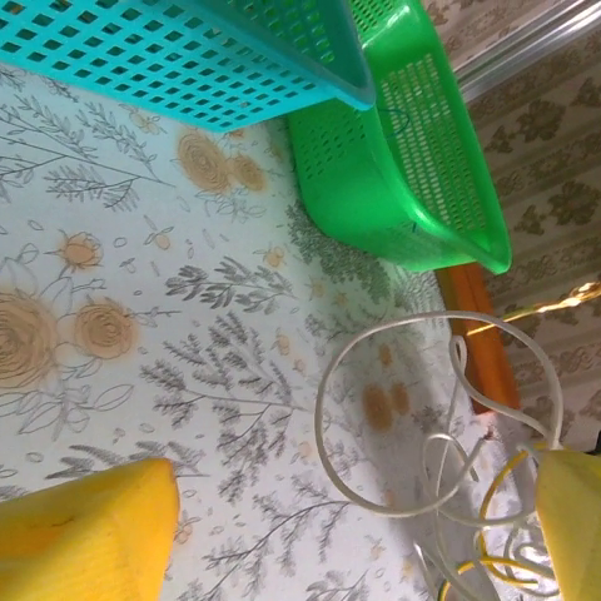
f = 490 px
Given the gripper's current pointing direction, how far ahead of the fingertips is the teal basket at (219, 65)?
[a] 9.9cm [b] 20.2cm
b
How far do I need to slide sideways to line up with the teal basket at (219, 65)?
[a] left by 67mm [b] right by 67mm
a
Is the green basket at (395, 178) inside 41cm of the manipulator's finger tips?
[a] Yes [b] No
a
